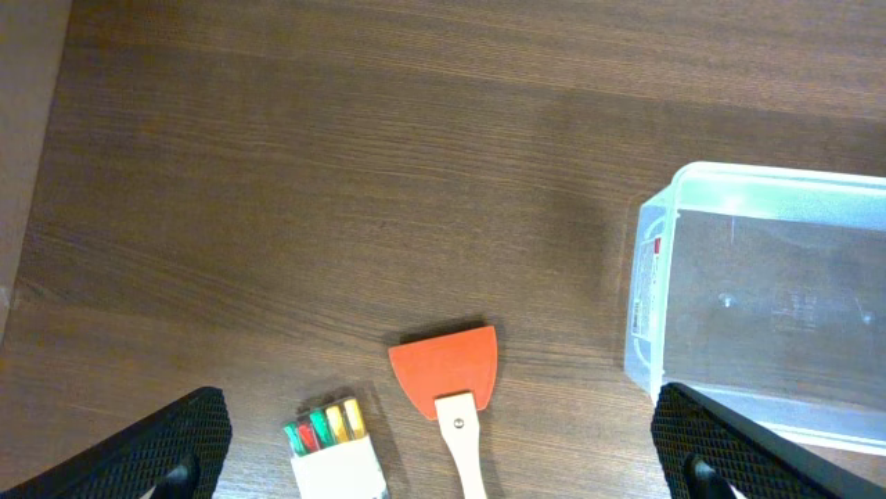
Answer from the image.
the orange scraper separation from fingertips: 31.7 centimeters.
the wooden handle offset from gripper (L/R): 1.1 centimeters right.
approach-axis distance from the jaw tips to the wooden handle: 22.5 centimeters.
